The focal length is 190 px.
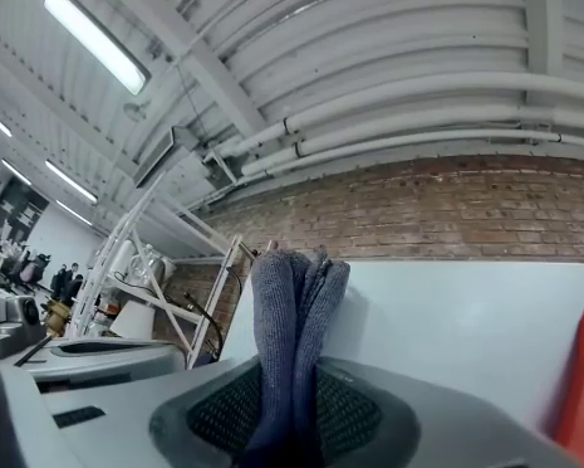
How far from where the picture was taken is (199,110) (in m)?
1.419

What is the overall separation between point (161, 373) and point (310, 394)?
0.093 meters

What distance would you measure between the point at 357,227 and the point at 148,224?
1236 mm

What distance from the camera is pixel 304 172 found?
4.656ft

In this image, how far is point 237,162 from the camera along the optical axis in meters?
1.439

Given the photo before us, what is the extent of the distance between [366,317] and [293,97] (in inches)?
60.10

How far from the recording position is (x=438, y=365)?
0.226 feet

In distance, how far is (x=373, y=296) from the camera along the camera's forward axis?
0.109 meters

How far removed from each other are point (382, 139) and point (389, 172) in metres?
0.196

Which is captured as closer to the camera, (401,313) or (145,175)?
(401,313)

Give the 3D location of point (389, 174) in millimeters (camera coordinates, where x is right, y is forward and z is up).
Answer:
(557, 1021, 353)

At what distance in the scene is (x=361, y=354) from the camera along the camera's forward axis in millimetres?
92

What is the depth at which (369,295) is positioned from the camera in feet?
0.363

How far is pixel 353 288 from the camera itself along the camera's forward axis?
0.119 metres

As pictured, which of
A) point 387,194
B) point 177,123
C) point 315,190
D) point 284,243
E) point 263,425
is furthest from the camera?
point 177,123

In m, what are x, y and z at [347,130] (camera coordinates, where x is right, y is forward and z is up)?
(0.297, 0.974, 0.569)

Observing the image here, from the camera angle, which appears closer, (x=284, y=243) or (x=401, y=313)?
(x=401, y=313)

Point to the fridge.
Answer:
(465, 313)

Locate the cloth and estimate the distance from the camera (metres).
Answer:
(292,303), 0.096 metres
